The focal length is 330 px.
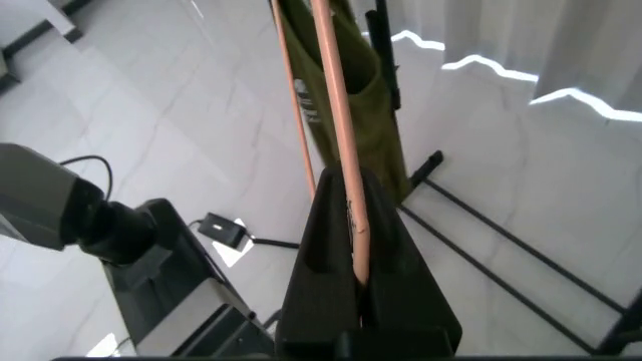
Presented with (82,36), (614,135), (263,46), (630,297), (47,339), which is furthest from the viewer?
(82,36)

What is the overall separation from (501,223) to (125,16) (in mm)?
3602

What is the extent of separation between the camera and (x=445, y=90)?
1.405m

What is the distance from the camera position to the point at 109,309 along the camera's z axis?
1367mm

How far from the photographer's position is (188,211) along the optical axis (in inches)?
61.42

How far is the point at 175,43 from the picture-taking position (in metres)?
2.455

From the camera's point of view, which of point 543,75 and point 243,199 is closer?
point 543,75

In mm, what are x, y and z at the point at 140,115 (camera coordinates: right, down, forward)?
(-1173, -430, 2126)

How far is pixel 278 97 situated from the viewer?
175.5cm

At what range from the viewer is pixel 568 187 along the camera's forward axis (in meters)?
1.054

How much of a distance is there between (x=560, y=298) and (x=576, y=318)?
0.192ft

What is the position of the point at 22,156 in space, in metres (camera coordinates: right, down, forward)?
(-0.333, -0.027, 0.359)

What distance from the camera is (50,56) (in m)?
3.237

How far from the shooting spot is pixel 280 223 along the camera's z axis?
135.6 centimetres

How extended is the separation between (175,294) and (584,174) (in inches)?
49.26

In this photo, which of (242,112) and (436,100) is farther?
(242,112)

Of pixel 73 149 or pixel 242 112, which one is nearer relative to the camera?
pixel 242 112

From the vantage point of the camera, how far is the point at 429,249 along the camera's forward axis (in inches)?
43.78

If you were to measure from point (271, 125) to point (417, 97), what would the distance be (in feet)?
2.386

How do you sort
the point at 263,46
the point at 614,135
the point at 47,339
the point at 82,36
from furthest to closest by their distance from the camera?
the point at 82,36
the point at 263,46
the point at 47,339
the point at 614,135

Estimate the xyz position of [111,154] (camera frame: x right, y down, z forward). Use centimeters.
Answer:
(-129.1, -16.2, 200.6)

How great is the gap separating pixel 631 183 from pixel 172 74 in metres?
2.477

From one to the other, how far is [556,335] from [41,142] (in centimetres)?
322.9
